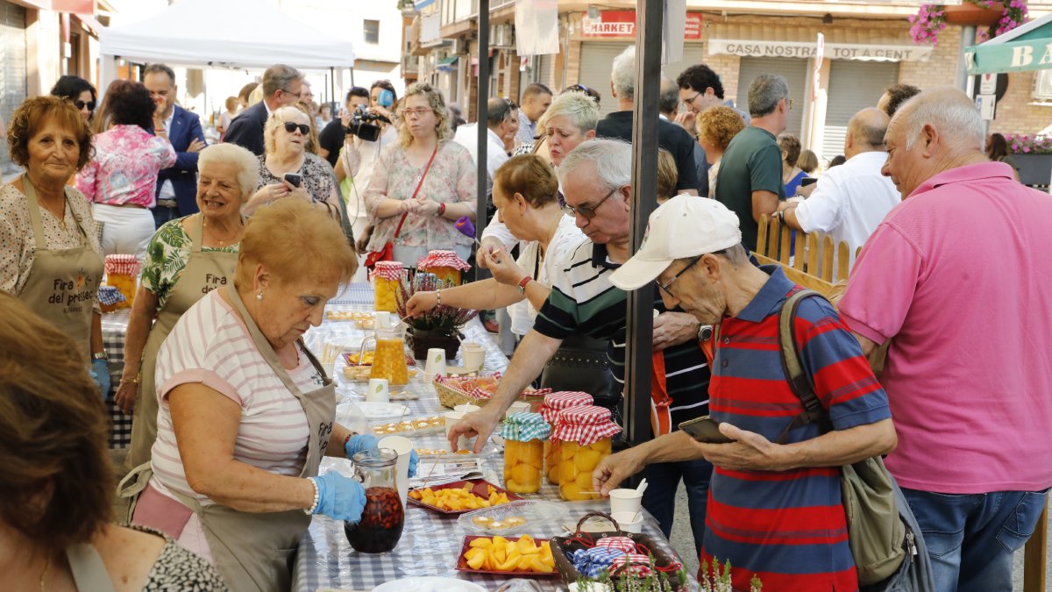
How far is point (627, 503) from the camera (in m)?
2.37
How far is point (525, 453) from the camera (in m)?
2.69
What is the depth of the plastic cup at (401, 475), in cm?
244.3
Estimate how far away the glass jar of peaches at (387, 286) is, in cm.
492.6
